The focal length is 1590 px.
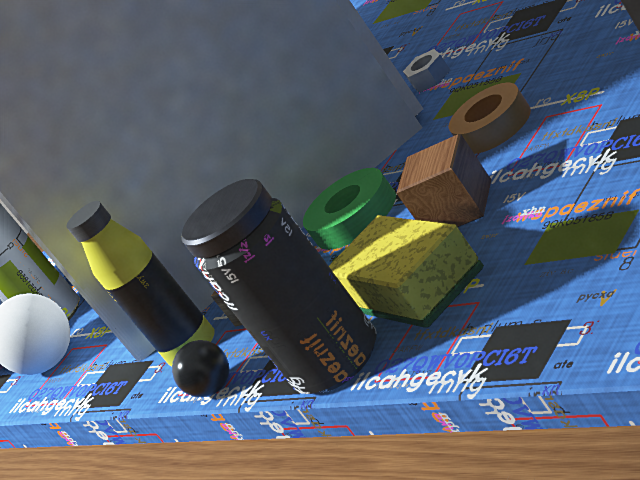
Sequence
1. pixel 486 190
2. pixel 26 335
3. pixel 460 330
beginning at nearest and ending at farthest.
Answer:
pixel 460 330
pixel 486 190
pixel 26 335

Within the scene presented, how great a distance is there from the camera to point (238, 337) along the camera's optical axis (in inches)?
45.42

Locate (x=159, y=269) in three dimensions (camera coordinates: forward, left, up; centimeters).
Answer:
(115.2, 11.7, -2.1)

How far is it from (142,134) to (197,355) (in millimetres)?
188

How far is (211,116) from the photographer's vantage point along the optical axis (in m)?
1.19

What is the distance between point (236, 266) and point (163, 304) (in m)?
0.20

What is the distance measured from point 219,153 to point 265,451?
1.18m

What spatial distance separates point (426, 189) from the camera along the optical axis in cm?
107.4

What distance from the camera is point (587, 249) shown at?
969 millimetres

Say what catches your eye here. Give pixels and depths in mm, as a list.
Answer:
- bottle (139, 282): 1140 mm
- nut (426, 70): 1299 mm

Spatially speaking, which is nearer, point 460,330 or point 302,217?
point 460,330

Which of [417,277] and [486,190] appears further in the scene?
[486,190]

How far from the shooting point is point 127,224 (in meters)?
1.19

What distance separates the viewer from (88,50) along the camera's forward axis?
1.15 meters

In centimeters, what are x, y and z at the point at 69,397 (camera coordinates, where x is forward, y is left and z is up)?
(124.5, 19.7, -12.4)

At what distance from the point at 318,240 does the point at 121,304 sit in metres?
0.15

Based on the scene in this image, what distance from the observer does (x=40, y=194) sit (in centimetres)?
116.0

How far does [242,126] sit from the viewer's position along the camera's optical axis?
1.20 m
